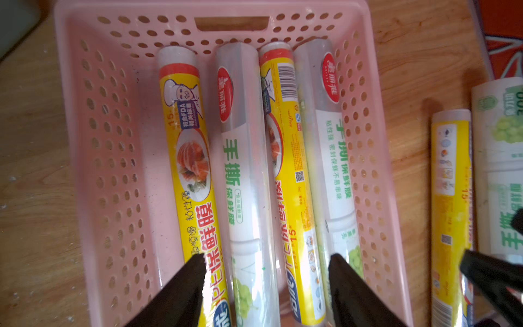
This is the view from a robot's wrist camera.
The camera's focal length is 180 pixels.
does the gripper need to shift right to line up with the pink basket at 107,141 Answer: no
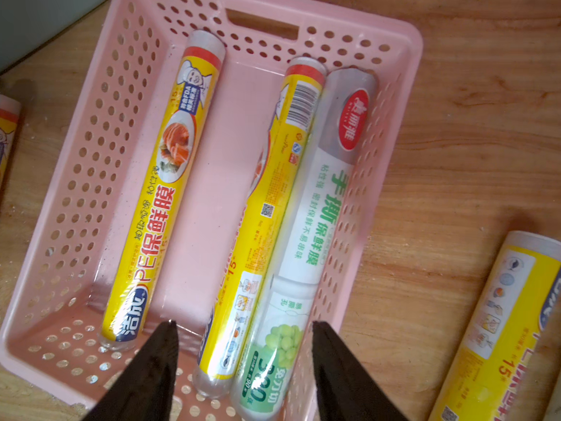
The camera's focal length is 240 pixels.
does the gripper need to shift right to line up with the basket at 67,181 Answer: no
